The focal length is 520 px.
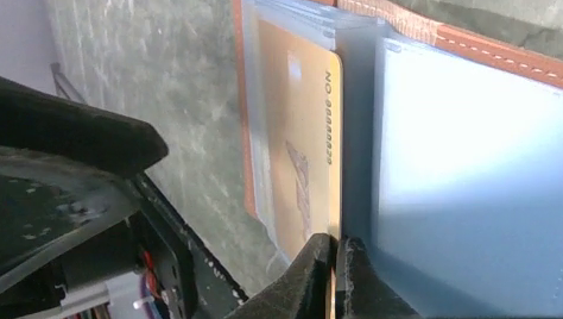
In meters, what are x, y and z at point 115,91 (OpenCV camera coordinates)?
(-0.123, -0.051, 0.414)

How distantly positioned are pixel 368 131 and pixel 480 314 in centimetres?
5.2

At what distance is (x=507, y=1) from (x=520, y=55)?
13 mm

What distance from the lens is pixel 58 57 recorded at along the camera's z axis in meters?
0.608

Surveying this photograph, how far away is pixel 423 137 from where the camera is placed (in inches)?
4.50

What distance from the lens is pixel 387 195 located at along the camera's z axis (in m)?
0.129

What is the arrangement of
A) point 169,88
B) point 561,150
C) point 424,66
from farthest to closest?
point 169,88, point 424,66, point 561,150

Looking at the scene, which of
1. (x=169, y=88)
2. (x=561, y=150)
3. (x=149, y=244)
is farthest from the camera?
(x=149, y=244)

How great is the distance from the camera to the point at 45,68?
24.45 inches

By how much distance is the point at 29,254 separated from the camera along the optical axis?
15.5 cm

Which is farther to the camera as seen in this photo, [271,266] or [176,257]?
[176,257]

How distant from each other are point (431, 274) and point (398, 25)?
0.199 feet

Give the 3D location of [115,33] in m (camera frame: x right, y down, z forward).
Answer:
(-0.109, -0.084, 0.371)

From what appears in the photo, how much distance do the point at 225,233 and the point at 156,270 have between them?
0.436ft

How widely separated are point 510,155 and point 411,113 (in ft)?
0.089

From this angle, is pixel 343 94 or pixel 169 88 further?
pixel 169 88

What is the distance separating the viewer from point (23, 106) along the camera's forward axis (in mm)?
179

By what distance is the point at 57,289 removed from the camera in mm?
376

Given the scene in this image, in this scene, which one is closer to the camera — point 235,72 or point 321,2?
point 321,2

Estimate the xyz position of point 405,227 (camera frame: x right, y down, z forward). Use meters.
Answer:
(0.031, 0.017, 0.125)

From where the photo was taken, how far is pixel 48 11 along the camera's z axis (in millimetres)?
585

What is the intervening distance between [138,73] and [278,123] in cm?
20.4

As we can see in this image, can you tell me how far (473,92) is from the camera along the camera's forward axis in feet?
0.330
